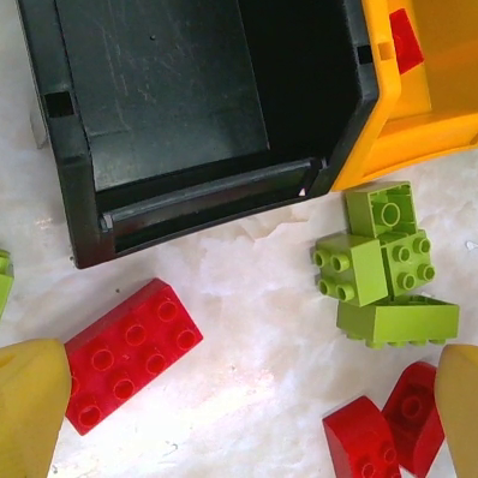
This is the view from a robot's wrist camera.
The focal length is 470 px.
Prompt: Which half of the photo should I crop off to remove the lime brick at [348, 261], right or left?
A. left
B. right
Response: B

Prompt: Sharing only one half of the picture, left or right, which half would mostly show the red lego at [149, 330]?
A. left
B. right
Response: A

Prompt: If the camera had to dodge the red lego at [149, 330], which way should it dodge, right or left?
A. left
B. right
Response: B

